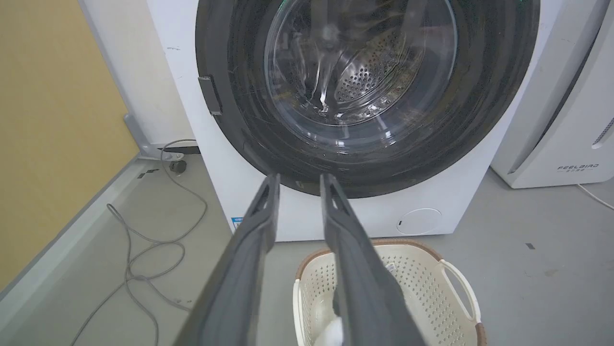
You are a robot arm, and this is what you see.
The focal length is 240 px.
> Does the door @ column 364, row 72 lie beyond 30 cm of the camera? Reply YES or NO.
YES
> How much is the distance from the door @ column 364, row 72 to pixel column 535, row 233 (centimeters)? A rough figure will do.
70 cm
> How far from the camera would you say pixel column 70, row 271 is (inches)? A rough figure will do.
26 in
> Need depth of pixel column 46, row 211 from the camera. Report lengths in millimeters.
654 mm
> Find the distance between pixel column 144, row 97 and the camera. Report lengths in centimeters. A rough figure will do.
94 cm
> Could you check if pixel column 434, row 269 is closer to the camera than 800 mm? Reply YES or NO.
YES
